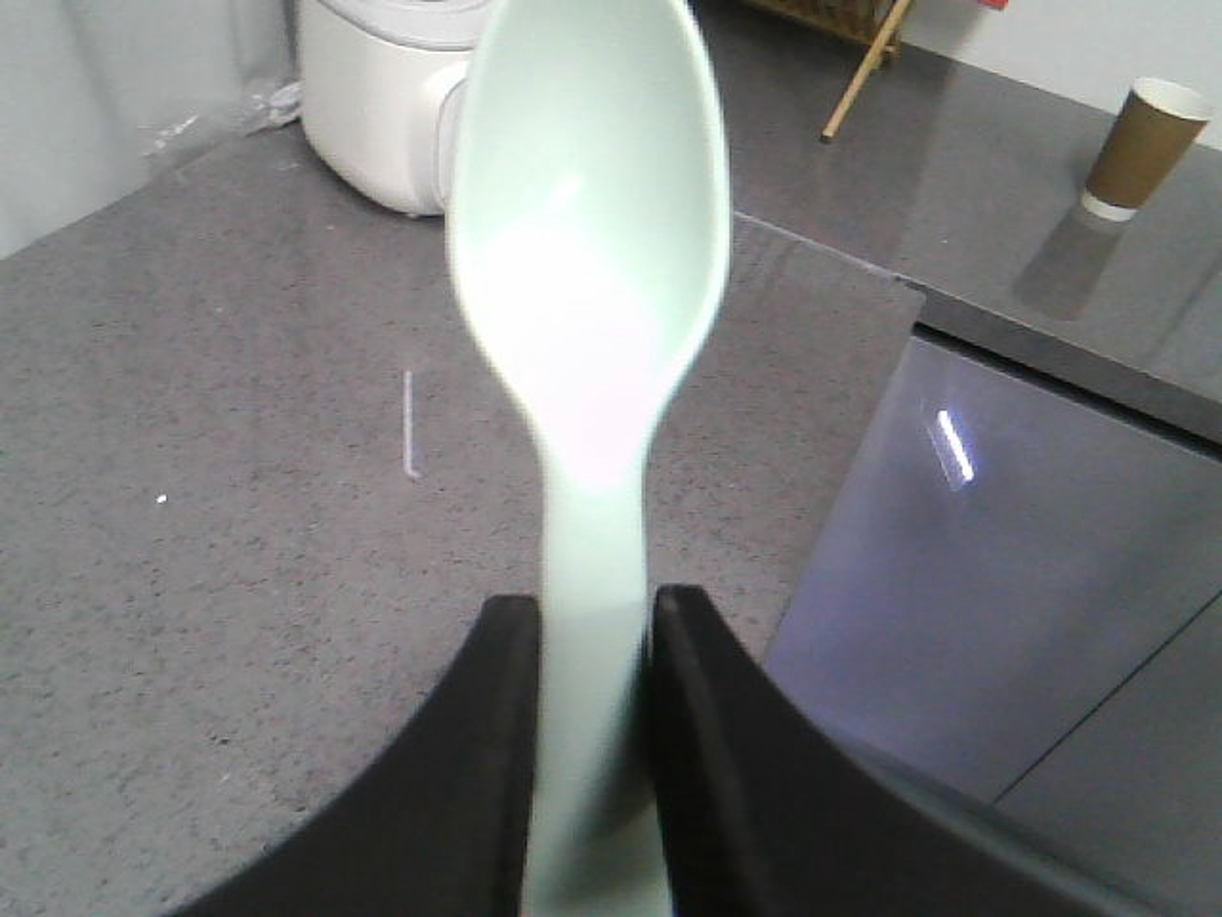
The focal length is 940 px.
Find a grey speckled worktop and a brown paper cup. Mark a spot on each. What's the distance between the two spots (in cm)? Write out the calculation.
Grey speckled worktop: pixel (210, 574), depth ~ 55.0 cm
Brown paper cup: pixel (1156, 144), depth ~ 95.8 cm
Offset in the image plane ~ 87.0 cm
Depth offset = 95.8 - 55.0 = 40.8 cm
Straight-line distance = sqrt(offset in the image plane**2 + depth offset**2) = sqrt(87.0**2 + 40.8**2) = 96.1 cm
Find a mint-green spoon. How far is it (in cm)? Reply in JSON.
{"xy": [592, 249], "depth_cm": 15.9}
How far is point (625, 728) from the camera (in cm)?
11.6
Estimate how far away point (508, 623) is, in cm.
10.6
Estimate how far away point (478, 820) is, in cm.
7.1
